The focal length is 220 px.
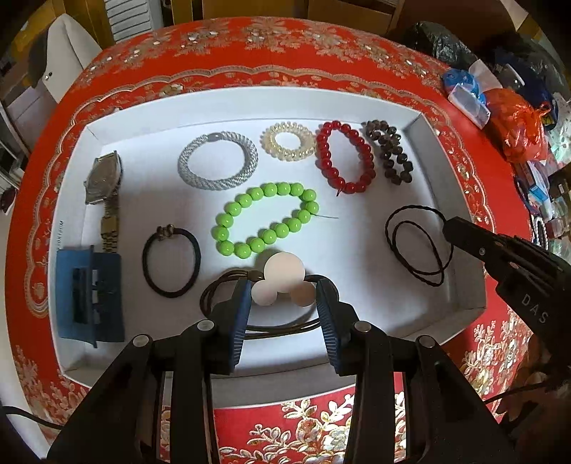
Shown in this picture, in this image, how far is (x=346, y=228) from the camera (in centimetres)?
15.6

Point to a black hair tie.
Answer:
(171, 262)

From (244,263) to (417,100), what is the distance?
0.333 meters

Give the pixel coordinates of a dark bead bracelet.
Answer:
(391,152)

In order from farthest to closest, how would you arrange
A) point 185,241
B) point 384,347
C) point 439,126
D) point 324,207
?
point 439,126 → point 324,207 → point 185,241 → point 384,347

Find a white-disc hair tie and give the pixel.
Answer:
(282,282)

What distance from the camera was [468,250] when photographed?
0.370ft

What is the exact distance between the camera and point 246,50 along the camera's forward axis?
22.0 centimetres

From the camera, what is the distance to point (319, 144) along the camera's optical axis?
0.563ft

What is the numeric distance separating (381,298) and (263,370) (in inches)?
3.80

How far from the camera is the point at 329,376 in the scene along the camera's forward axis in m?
0.109

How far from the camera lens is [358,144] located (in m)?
0.178

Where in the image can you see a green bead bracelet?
[264, 220]

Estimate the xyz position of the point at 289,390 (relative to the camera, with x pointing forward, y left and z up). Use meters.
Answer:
(0.099, -0.004, -0.087)

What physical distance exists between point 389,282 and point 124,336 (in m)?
0.197

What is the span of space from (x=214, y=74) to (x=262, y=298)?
241 millimetres

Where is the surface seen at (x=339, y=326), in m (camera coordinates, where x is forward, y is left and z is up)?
(0.079, -0.022, -0.037)

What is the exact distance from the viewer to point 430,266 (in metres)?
0.159

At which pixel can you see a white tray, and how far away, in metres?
(357, 250), 0.153 metres

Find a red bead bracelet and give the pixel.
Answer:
(344,157)

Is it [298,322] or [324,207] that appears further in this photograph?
[324,207]

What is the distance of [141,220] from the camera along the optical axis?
13.7cm

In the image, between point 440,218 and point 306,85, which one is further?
point 306,85
